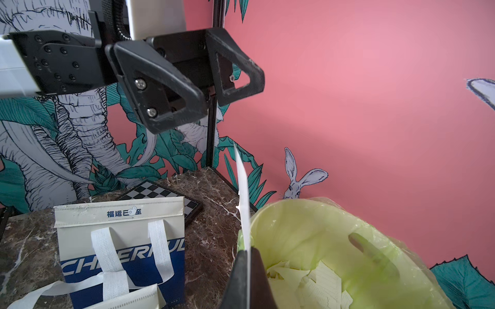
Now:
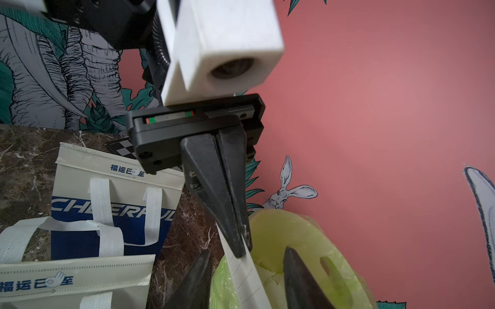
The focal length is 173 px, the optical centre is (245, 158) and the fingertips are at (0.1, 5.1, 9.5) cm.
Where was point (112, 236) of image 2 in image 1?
[115, 280]
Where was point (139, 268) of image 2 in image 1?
[143, 303]
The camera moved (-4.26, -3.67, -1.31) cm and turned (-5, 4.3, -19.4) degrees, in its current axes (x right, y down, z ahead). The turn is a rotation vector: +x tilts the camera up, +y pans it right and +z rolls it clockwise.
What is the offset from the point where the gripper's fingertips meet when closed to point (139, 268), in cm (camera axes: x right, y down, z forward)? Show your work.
In image 1: (143, 303)
Lens distortion: small
Without the rotation = (143, 303) rotated by (5, -4.3, 19.4) degrees = (91, 244)
Shift in x = 91 − 139 = -48 px
Pixels from centre = 91 − 245 = -154 px
Depth = (focal length × move right − pixels from centre × move ahead) / shift = (173 × (-4.26) − (-154) × (-1.31)) / (-48) = (-736.98 − 201.74) / (-48) = -938.72 / (-48) = 19.6 cm
Right of the camera ≈ -12.0 cm
Down from the camera ≈ 11.6 cm
From the fingertips = (right, down, depth) − fingertips = (-12.0, 11.6, 19.6) − (0.1, 5.1, 9.5) = (-12.1, 6.5, 10.1) cm
Is that point where the fingertips would close? no
